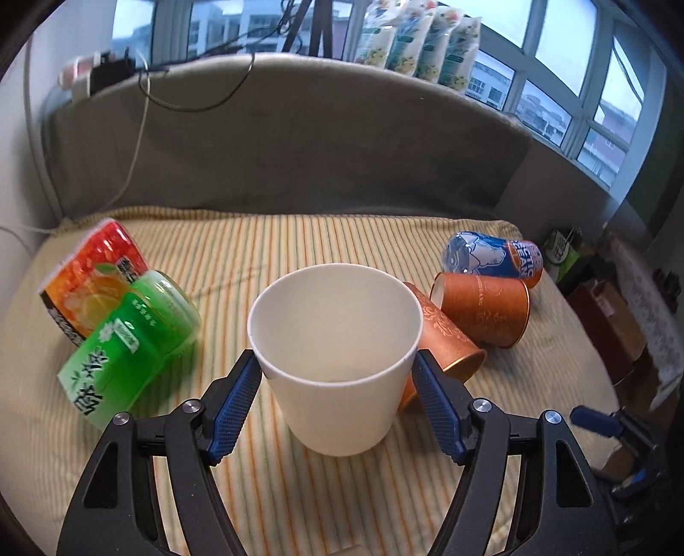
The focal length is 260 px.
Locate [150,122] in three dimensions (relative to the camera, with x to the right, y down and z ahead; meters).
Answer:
(-0.236, -0.205, 0.221)

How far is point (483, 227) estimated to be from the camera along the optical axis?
14.60 inches

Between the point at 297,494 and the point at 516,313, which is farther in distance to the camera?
the point at 516,313

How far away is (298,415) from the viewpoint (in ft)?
0.36

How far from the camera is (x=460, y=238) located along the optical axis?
0.839ft

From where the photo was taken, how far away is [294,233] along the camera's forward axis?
29.9cm

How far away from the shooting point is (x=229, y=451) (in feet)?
0.23

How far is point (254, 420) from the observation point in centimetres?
16.1

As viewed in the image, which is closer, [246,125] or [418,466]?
[418,466]

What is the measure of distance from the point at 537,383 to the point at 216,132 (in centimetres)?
47.3

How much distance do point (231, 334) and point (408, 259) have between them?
0.686 ft

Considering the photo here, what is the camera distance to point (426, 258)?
30.5 cm

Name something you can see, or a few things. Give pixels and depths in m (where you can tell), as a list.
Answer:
- striped cloth (265, 248): 0.276 m
- red-orange cup (92, 280)
- grey padded backrest (278, 149): 0.305 m
- green cup (128, 347): 0.123 m
- plain white cup (337, 377)

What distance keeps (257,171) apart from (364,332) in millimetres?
275

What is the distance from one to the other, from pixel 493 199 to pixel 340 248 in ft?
1.22

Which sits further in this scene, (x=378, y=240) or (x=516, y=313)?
(x=378, y=240)

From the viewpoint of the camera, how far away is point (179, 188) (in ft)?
0.98

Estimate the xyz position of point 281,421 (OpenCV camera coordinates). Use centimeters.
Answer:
(-3.9, 9.6, 16.4)
